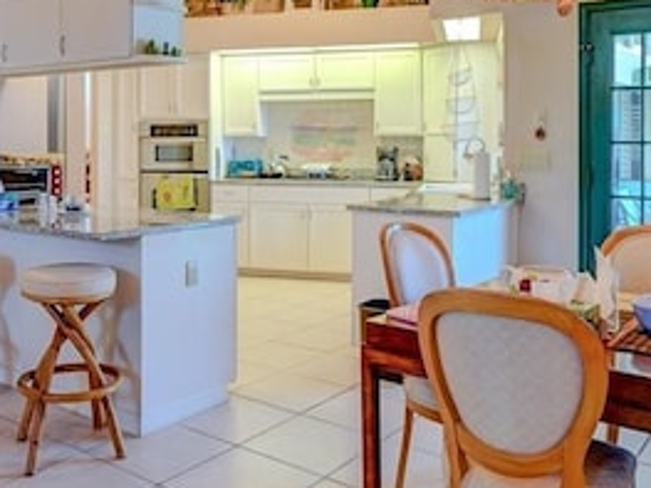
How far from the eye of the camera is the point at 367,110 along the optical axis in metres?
7.36

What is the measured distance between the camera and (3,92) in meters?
4.83

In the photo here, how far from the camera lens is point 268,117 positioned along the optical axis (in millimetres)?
7549

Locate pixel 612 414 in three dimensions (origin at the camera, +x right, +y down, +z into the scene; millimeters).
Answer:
(732, 424, 2084)

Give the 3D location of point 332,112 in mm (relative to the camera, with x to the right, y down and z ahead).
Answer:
(66, -1312, 7440)

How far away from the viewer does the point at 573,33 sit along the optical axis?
15.1ft

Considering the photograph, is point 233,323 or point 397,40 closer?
point 233,323

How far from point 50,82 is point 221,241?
2.25m

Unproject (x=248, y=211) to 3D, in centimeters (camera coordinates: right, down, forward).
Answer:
(-71, -32, 698)

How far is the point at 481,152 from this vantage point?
483cm

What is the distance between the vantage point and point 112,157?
731 cm

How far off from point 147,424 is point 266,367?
1.04m

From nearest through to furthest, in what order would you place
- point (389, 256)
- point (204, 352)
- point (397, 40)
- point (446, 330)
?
1. point (446, 330)
2. point (389, 256)
3. point (204, 352)
4. point (397, 40)

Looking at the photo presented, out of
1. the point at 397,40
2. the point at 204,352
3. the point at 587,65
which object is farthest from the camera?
the point at 397,40

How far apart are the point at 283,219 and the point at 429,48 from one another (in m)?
2.01

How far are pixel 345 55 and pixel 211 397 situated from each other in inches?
160

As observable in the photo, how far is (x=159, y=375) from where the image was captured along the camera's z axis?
140 inches

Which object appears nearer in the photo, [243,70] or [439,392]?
[439,392]

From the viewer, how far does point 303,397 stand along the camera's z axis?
398 cm

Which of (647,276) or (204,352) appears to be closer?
(647,276)

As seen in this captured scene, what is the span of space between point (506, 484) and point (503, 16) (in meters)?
3.52

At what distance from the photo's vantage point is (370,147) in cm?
740

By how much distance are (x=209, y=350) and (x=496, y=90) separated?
3887 millimetres
